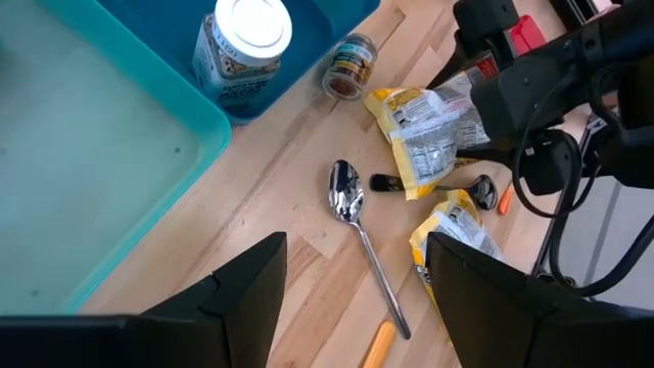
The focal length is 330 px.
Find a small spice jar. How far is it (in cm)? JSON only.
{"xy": [348, 72], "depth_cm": 30.3}
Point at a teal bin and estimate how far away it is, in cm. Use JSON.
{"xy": [114, 132], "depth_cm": 24.5}
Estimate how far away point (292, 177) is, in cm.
30.8
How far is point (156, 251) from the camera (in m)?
0.251
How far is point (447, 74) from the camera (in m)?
0.334
